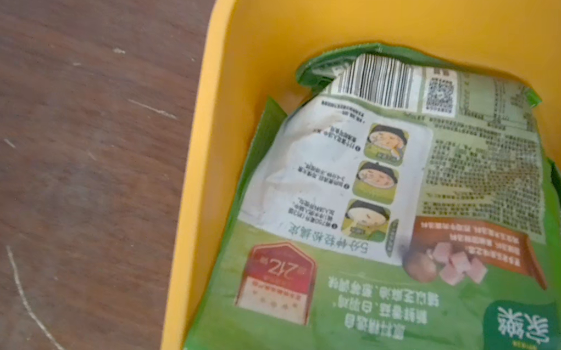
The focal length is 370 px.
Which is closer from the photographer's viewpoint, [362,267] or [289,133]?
[362,267]

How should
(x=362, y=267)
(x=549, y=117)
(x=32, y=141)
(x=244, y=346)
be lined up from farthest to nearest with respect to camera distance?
1. (x=32, y=141)
2. (x=549, y=117)
3. (x=362, y=267)
4. (x=244, y=346)

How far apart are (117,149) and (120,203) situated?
25 mm

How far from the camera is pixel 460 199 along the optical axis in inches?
5.37

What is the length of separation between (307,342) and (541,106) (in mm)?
147

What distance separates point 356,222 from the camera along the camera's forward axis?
13.0 cm

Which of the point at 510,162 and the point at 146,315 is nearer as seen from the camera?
the point at 510,162

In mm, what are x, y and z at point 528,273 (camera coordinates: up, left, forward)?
(-33, -87, 122)

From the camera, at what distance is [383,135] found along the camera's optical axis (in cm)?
14.6

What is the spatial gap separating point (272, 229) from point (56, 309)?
11.2 cm

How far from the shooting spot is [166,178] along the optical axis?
181 mm

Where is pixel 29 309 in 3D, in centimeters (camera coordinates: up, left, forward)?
(-5.6, 11.0, 16.7)

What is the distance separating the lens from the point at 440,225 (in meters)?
0.131

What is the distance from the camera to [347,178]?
13.8cm

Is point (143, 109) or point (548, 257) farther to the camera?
point (143, 109)

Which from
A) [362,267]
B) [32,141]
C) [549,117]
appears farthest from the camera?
[32,141]

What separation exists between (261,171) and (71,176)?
3.96 inches

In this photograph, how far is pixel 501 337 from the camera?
110mm

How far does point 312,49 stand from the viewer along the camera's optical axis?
16.9 cm

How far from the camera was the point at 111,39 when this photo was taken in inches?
7.85

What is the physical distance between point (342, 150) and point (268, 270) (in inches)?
2.09

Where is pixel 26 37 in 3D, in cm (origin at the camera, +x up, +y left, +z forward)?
(6.3, 12.6, 20.0)

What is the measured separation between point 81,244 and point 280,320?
0.112 metres
